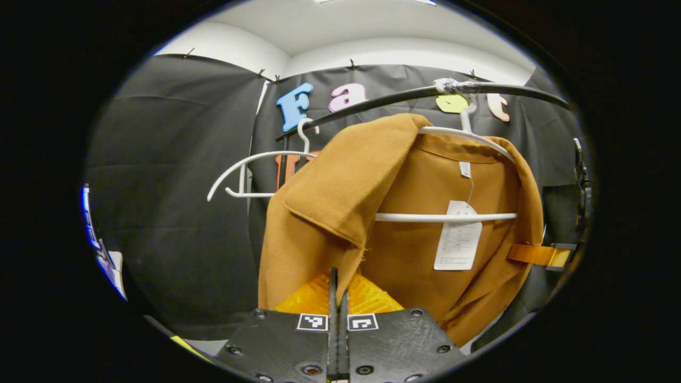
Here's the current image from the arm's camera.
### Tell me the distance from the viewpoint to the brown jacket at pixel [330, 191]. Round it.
4 in

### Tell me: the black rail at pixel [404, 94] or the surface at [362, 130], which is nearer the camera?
the surface at [362, 130]

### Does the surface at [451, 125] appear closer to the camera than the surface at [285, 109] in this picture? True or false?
true

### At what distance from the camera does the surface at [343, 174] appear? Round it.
5 in

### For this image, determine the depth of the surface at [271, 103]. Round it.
33 in

